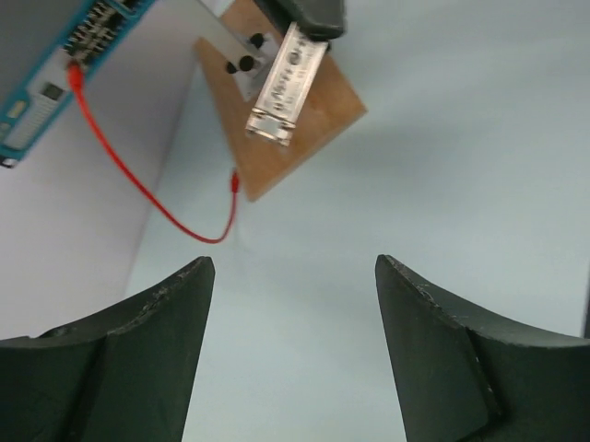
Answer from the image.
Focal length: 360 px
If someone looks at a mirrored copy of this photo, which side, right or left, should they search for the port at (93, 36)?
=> right
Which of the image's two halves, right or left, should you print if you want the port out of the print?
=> right
